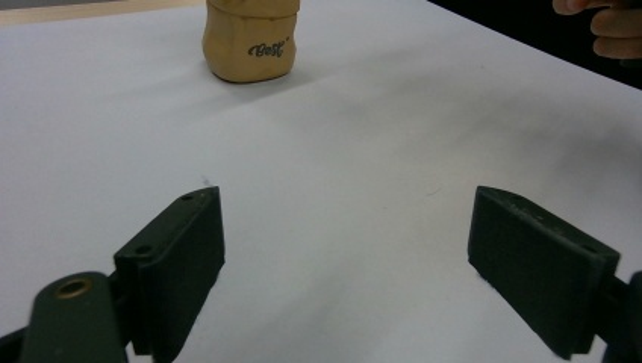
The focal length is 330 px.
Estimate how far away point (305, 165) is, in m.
0.236
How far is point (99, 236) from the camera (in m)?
0.171
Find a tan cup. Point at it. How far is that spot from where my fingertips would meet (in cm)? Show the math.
Where the fingertips would meet: pixel (349, 203), depth ~ 11.4 cm
Tan cup: pixel (249, 37), depth ~ 26.6 cm
Ahead = object depth - fingertip depth = 26.6 - 11.4 = 15.2 cm
Right of the fingertips ~ -6.8 cm
Down from the fingertips ~ -12.5 cm
Total distance = sqrt(ahead**2 + right**2 + down**2) = sqrt(15.2**2 + (-6.8)**2 + (-12.5)**2) = 20.8 cm
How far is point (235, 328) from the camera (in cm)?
15.1
